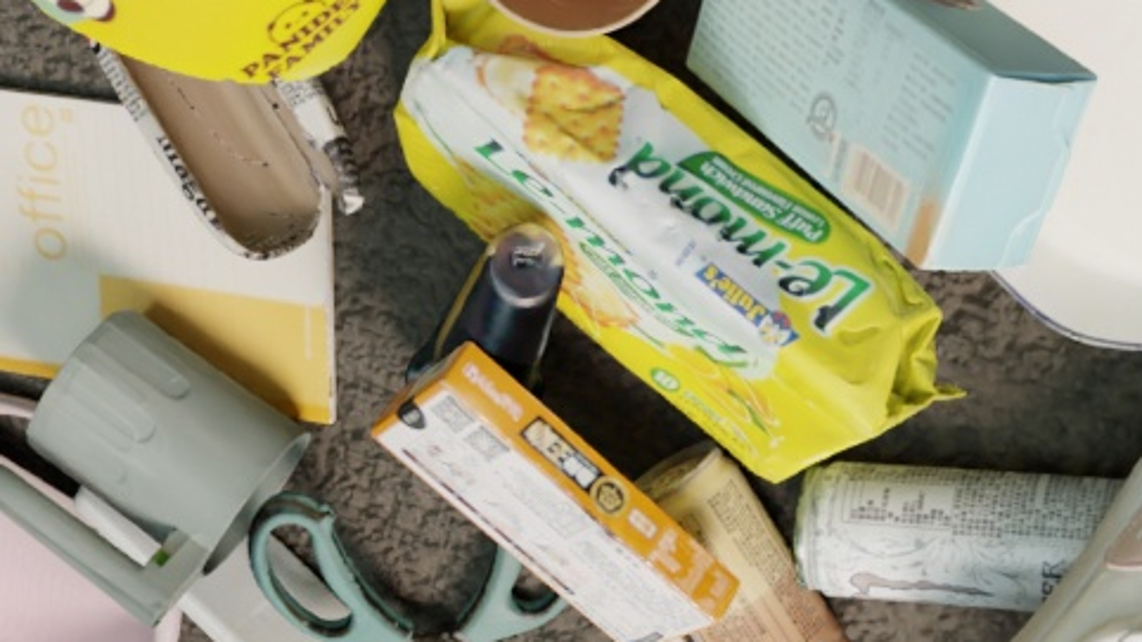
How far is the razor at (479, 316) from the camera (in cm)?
90.0
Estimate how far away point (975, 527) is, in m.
0.879
